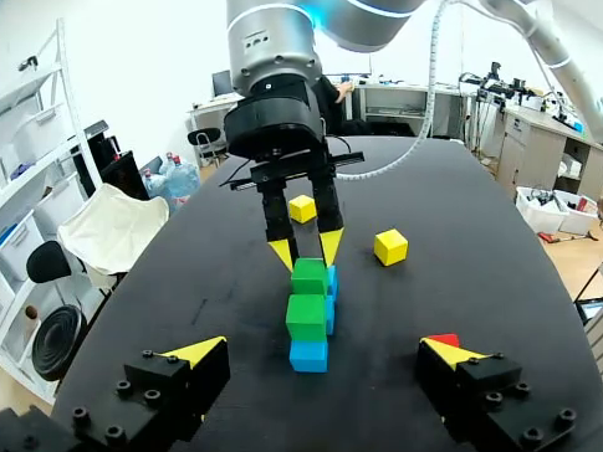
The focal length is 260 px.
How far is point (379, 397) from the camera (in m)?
0.202
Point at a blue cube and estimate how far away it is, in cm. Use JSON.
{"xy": [307, 355], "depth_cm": 21.0}
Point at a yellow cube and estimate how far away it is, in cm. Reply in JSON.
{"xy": [391, 247], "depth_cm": 30.7}
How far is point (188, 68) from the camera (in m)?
2.191
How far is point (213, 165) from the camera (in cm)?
258.6
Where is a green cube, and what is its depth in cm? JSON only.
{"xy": [305, 320], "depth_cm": 20.6}
